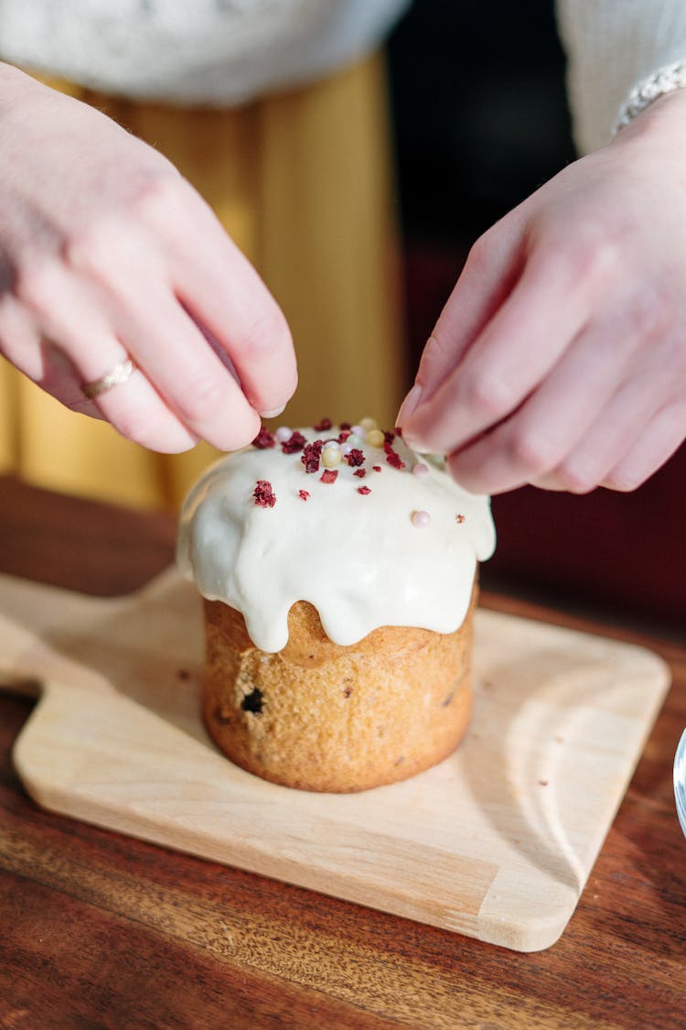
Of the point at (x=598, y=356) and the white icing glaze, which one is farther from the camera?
white icing glaze
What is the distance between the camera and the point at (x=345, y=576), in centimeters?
43.8
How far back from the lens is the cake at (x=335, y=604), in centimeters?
43.9
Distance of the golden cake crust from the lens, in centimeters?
45.8
